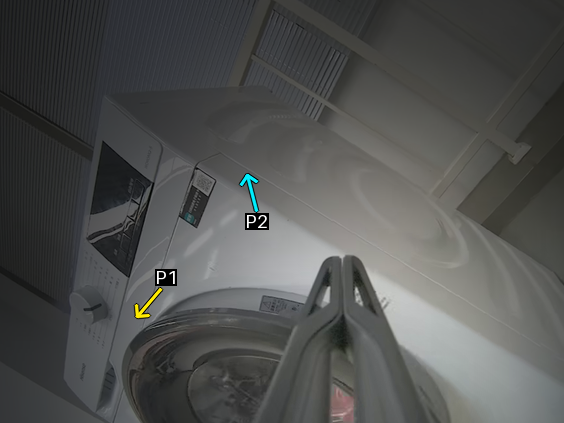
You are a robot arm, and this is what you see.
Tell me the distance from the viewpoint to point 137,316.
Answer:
46.5 centimeters.
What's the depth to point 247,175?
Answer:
37.2 centimeters.
